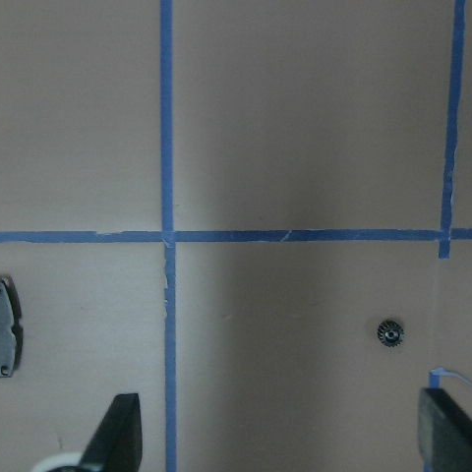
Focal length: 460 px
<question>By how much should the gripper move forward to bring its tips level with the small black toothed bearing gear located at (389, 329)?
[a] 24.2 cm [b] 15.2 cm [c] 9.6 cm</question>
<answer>a</answer>
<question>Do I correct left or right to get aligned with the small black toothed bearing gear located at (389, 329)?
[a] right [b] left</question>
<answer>a</answer>
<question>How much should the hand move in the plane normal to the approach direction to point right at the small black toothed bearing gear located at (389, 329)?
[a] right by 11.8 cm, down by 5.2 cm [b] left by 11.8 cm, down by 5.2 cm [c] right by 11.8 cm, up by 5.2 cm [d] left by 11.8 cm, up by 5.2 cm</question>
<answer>a</answer>
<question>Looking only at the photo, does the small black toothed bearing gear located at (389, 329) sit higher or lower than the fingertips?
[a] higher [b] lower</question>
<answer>a</answer>
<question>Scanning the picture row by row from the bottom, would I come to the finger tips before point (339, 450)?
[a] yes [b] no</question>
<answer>b</answer>
